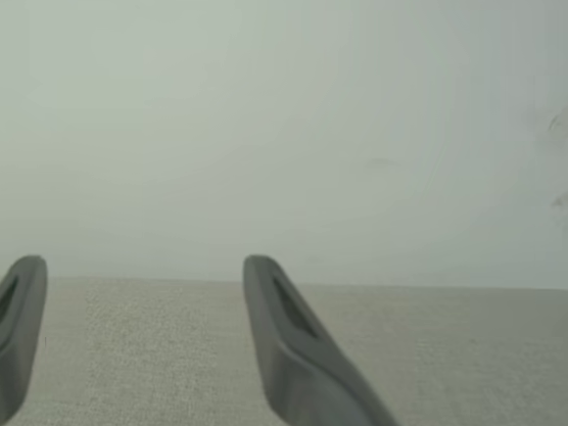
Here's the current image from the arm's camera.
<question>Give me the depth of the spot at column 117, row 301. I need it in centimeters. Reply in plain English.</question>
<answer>From the lens, the spot at column 117, row 301 is about 42.7 centimeters away.</answer>
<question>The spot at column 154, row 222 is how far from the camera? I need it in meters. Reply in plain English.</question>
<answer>The spot at column 154, row 222 sits 0.656 meters from the camera.</answer>
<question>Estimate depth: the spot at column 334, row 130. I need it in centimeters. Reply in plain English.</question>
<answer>From the viewpoint of this photo, the spot at column 334, row 130 is 62.7 centimeters away.</answer>
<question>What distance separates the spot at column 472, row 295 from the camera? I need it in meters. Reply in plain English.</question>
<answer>Along the camera's viewing axis, the spot at column 472, row 295 is 0.478 meters out.</answer>
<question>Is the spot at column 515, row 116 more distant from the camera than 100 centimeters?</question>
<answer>nope</answer>
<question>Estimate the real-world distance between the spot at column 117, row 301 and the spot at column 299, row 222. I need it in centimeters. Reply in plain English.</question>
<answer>Going straight from the spot at column 117, row 301 to the spot at column 299, row 222 covers 29.5 centimeters.</answer>
